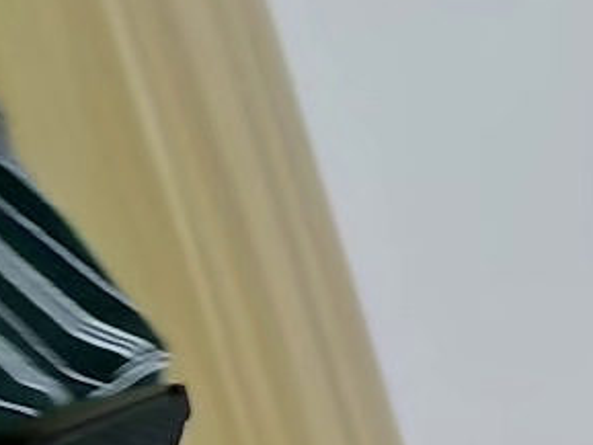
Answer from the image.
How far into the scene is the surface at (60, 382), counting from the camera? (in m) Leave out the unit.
0.227
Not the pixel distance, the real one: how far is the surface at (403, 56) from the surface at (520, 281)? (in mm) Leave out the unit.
239
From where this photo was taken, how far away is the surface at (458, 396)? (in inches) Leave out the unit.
22.6
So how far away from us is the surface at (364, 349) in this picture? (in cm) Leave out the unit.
58.7
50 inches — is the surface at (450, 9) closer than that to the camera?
Yes
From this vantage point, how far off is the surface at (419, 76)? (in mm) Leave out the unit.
619
